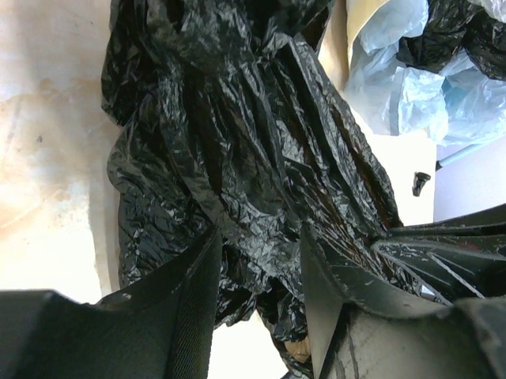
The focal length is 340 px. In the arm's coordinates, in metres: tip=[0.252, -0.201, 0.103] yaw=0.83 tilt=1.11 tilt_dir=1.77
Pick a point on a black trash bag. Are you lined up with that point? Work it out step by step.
Black trash bag: pixel (461, 28)
Where the gripper would land if lowered vertically: (240, 230)
Error right in the image ≈ 0.232 m
Error up in the image ≈ 0.152 m
Image right, in the arm's axes = (cos(yaw), sin(yaw)) = (cos(0.83), sin(0.83)) = (0.675, 0.738)
Image up, in the arm's axes = (-sin(yaw), cos(yaw)) = (-0.738, 0.675)
Move = error right * image right + error up * image up = 0.232 * (0.675, 0.738) + 0.152 * (-0.738, 0.675) = (0.044, 0.274) m
Target = tip + move = (0.252, -0.201) + (0.044, 0.274) = (0.296, 0.073) m
Distance to move = sqrt(0.044^2 + 0.274^2) = 0.278 m
Lined up (within 0.02 m)? 0.278 >= 0.02, so no
